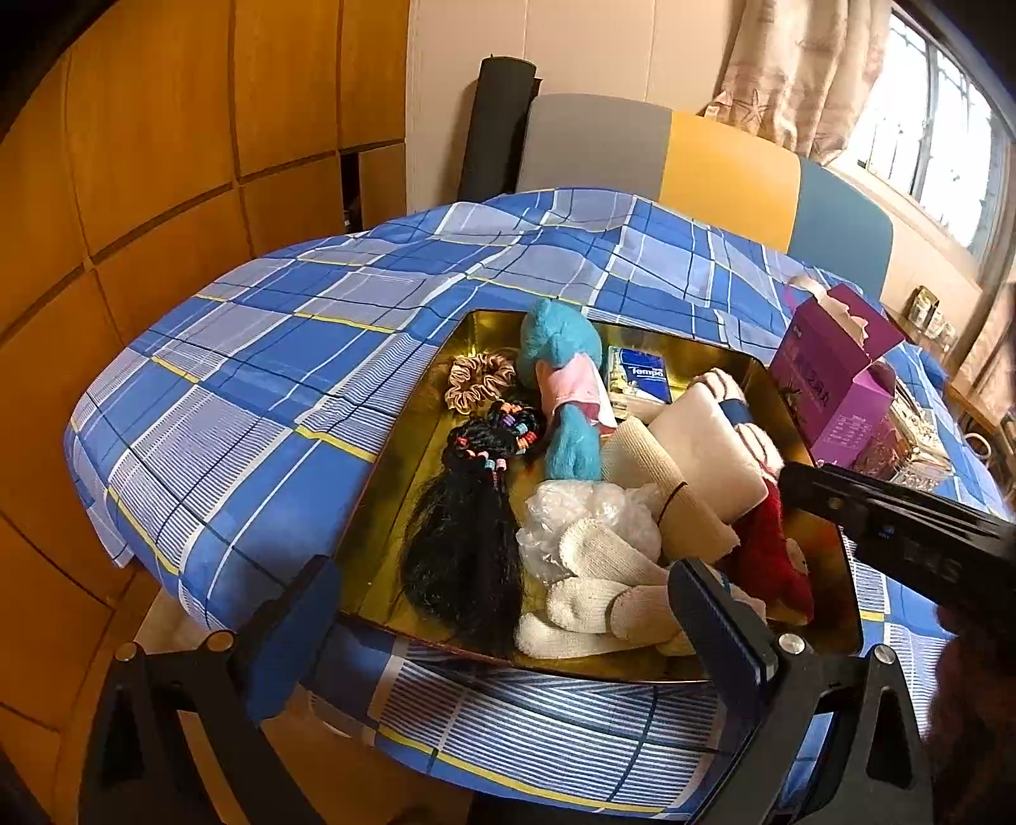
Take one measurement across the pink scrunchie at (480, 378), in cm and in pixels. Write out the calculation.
Real size ≈ 5.1 cm
Opposite edges: (448, 386), (512, 380)
Size in the image = √((512 − 448)² + (386 − 380)²) = 64 px
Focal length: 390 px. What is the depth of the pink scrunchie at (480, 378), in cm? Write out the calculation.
Distance = focal length × real size ÷ size in the image = 390 × 5.1 ÷ 64 = 31.1 cm
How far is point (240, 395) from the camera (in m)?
0.318
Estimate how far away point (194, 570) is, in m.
0.197
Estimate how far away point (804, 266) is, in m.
0.708
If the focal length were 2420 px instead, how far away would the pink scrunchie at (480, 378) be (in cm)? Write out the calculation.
Distance = focal length × real size ÷ size in the image = 2420 × 5.1 ÷ 64 = 192.8 cm
